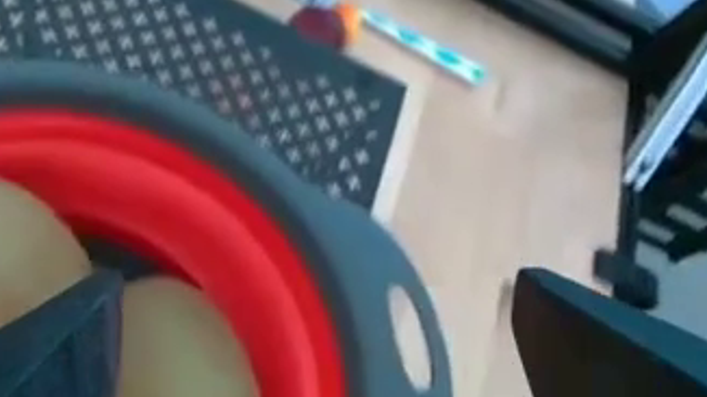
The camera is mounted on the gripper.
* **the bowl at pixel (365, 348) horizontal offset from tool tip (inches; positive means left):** -1.0
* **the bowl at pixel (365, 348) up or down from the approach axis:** down
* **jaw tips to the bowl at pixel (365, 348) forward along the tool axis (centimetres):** 8.8
